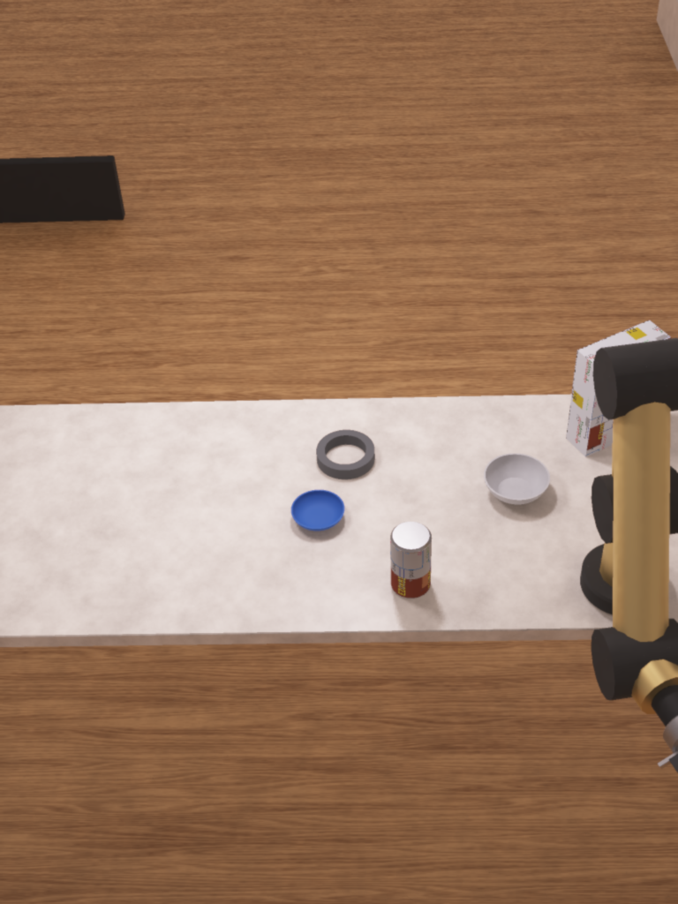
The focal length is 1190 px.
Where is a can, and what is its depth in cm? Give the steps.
Pixel: (410, 560)
Edge pixels: (390, 560), (431, 560)
Apparent span = 431 - 390 = 41 px
Physical span ≈ 6.5 cm
Depth = focal length × physical span / apparent span = 1190 × 6.5 / 41 = 188.7 cm
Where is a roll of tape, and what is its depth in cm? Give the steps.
Pixel: (349, 468)
Edge pixels: (316, 454), (374, 454)
Apparent span = 374 - 316 = 58 px
Physical span ≈ 10.6 cm
Depth = focal length × physical span / apparent span = 1190 × 10.6 / 58 = 217.5 cm
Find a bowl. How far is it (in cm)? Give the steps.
Pixel: (318, 509)
Edge pixels: (290, 509), (344, 509)
Apparent span = 344 - 290 = 54 px
Physical span ≈ 9.4 cm
Depth = focal length × physical span / apparent span = 1190 × 9.4 / 54 = 207.1 cm
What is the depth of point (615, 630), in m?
1.72
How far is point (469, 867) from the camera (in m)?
2.27
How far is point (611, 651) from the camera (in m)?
1.69
